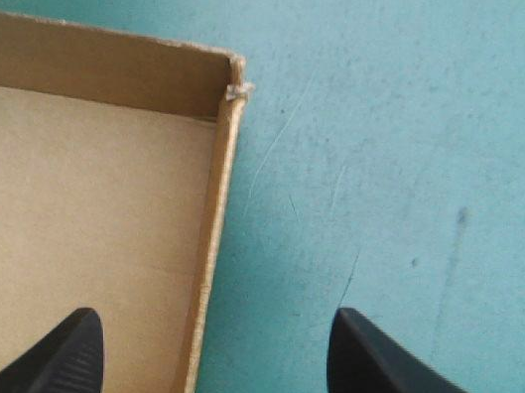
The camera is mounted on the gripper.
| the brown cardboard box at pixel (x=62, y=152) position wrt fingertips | left: 87 millimetres, up: 5 millimetres and forward: 179 millimetres |
